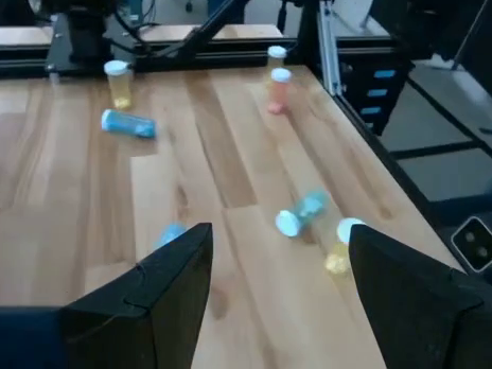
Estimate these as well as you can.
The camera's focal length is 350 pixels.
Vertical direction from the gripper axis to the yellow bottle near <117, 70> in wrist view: up
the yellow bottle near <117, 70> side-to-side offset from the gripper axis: 19 centimeters left
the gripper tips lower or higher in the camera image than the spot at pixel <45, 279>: higher
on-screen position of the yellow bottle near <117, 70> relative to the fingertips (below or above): above
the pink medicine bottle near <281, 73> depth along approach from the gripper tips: 40 centimeters
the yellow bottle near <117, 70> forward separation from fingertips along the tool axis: 36 centimeters
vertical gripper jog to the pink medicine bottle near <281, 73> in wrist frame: 3 centimeters up
